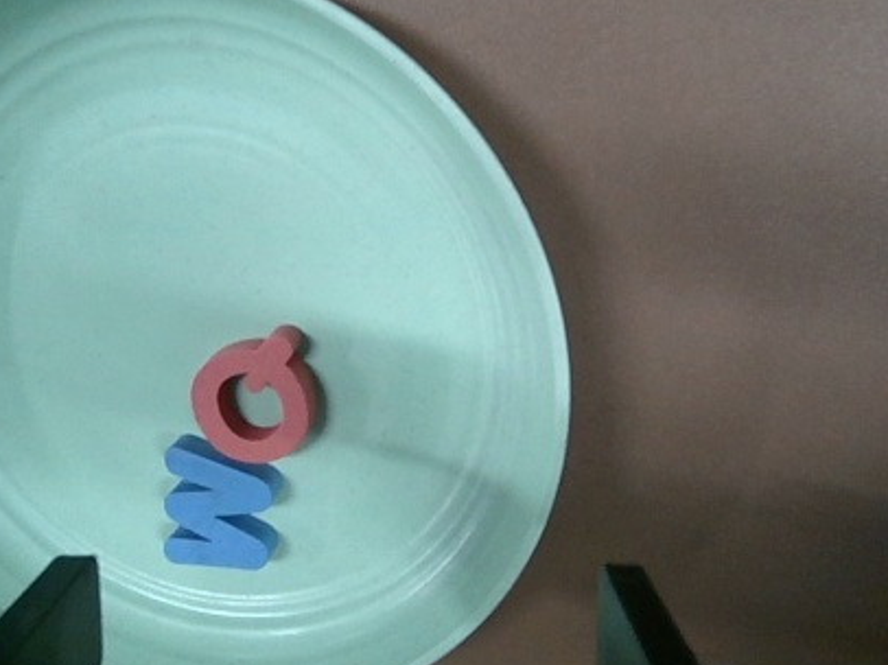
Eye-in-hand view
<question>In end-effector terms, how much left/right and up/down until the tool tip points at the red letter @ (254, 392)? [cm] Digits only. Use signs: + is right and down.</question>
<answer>[-2.9, -2.9]</answer>
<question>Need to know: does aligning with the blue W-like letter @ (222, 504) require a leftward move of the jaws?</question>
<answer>yes</answer>
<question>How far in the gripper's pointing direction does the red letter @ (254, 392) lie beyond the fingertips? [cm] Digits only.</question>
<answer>5.8</answer>
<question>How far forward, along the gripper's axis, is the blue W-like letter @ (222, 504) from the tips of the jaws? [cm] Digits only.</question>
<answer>6.8</answer>
